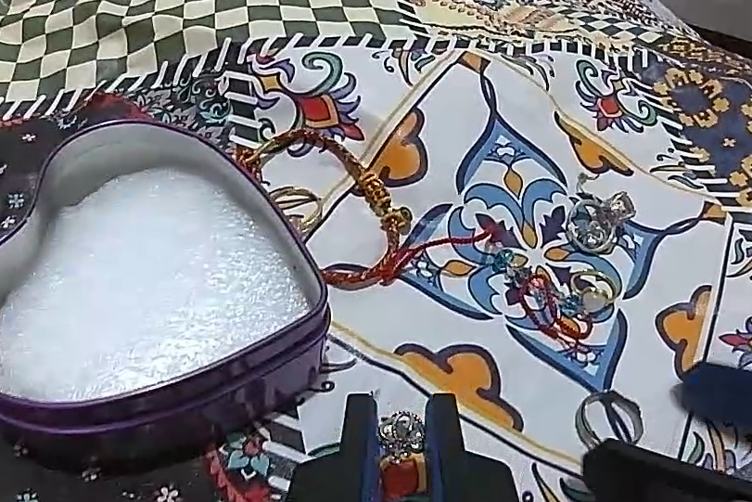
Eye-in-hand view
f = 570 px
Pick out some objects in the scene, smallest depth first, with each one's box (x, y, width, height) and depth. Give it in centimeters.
silver brooch: [378, 411, 47, 47]; 15.1 cm
silver ring: [268, 186, 55, 51]; 19.7 cm
silver brooch: [566, 176, 69, 79]; 21.9 cm

